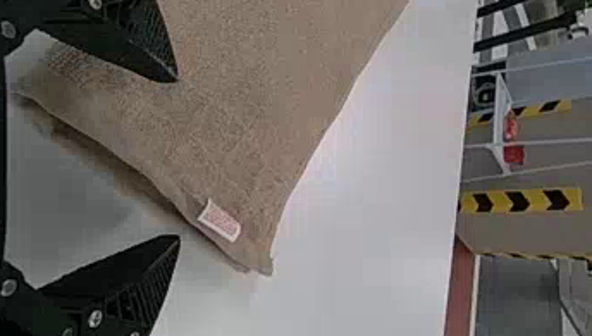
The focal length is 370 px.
- camera distance: pixel column 467, row 298 less than the small pale tag at column 222, row 219? Write 1 for yes and 0 for no.
- 0
- camera distance: pixel column 226, row 47 less than pixel column 126, row 233? Write 1 for yes and 0 for no.
- 0
- camera distance: pixel column 183, row 333 less than pixel column 455, row 250? Write 1 for yes and 0 for no.
- 1
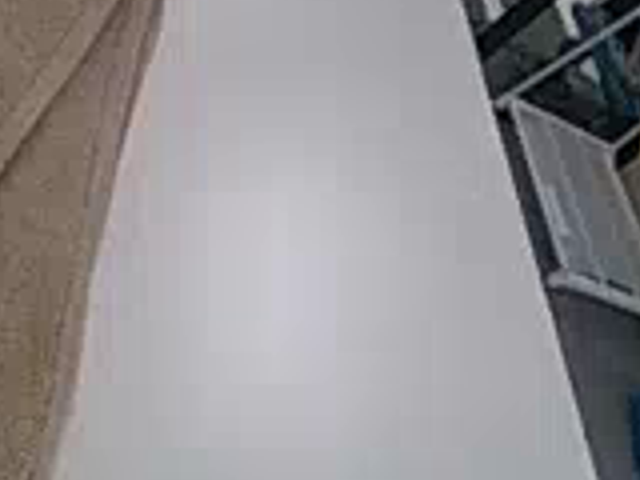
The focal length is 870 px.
- camera distance: pixel column 402, row 182 less than pixel column 438, row 390? Write 1 for yes and 0 for no.
- 0
- camera distance: pixel column 122, row 442 less than pixel column 602, row 70? Write 1 for yes and 0 for no.
- 1
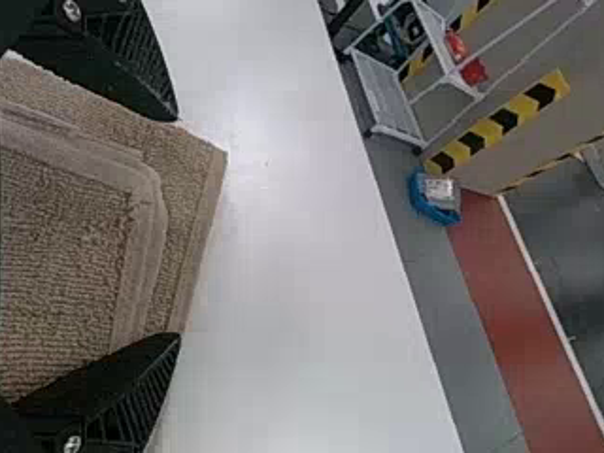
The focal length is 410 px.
- camera distance: pixel column 204, row 423 less than pixel column 542, row 325? Write 1 for yes and 0 for no.
- 1
- camera distance: pixel column 529, row 408 less than the towel at column 68, row 234? Write 1 for yes and 0 for no.
- 0
